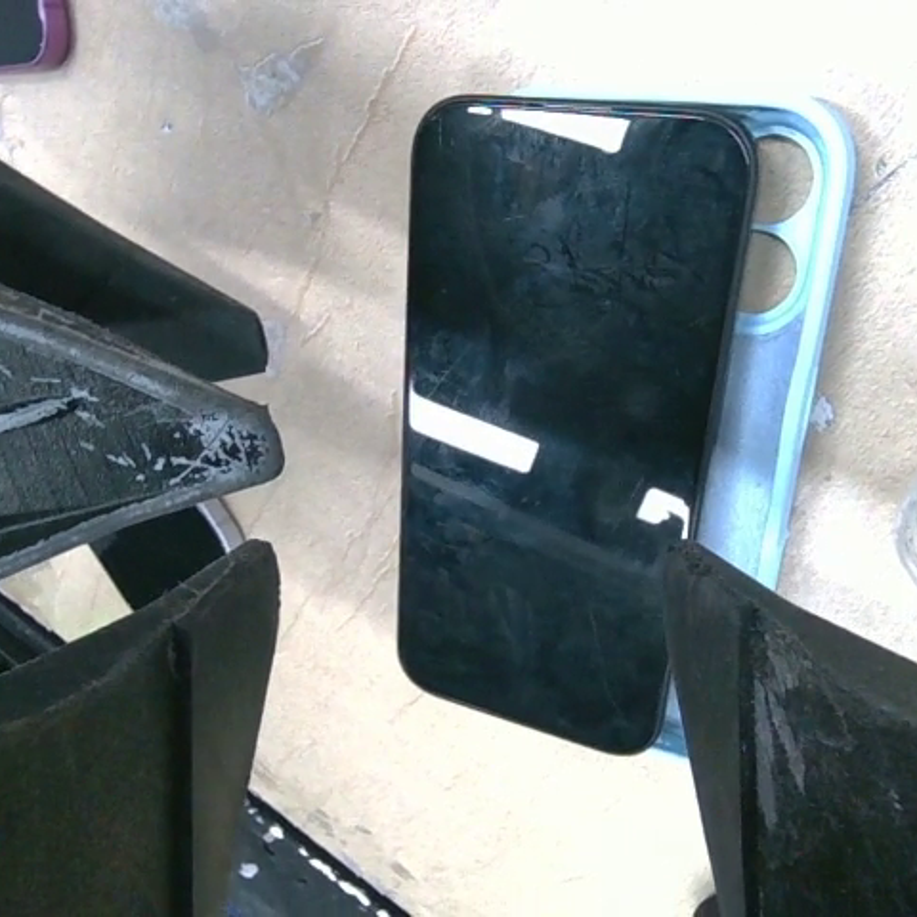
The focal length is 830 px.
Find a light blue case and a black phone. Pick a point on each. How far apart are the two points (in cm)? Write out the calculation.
Light blue case: at (776, 344), depth ≈ 16.9 cm
Black phone: at (579, 218), depth ≈ 16.8 cm
Offset across the image ≈ 4.8 cm
Depth offset = 16.9 − 16.8 = 0.1 cm
Distance = √(offset across the image² + depth offset²) = √(4.8² + 0.1²) = 4.8 cm
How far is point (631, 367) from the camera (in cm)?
17.5
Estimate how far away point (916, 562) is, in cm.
17.0
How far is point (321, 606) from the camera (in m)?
0.264
